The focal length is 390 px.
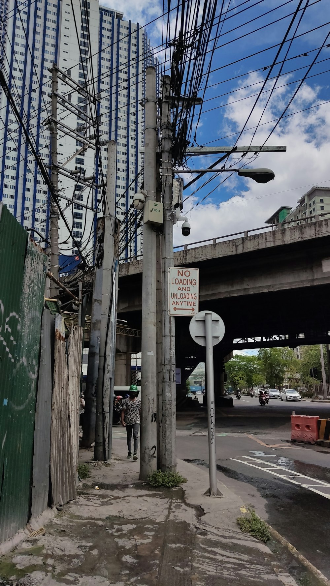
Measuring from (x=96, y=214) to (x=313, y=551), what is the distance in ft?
40.4

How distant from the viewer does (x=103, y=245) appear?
33.6 ft

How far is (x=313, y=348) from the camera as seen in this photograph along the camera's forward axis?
234ft

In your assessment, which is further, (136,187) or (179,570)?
(136,187)

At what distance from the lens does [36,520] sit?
4.29 meters

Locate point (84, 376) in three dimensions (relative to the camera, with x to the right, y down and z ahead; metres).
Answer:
(-8.78, 9.07, 42.50)

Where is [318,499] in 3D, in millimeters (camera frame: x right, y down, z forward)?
(2545, 3417, 6453)

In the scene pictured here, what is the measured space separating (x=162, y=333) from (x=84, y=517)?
3.37 meters

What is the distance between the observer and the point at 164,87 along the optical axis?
812 centimetres

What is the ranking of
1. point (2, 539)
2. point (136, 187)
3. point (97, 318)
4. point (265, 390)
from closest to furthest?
point (2, 539) → point (97, 318) → point (136, 187) → point (265, 390)

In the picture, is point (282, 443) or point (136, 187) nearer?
point (282, 443)

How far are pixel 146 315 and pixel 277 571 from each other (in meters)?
4.52

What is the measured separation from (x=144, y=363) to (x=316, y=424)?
800 centimetres

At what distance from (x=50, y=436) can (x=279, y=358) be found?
63.2 metres

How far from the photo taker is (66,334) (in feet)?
21.5

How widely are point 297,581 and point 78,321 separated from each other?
11057 millimetres

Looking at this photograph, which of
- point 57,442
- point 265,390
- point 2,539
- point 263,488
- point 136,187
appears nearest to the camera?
point 2,539

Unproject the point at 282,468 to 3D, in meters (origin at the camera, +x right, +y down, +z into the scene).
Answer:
(2.68, 4.03, 8.93)

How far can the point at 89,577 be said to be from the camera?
133 inches

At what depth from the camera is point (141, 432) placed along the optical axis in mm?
7141

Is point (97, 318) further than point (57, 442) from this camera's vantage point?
Yes

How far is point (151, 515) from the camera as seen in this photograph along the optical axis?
518cm

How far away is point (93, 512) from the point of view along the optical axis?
5148 millimetres
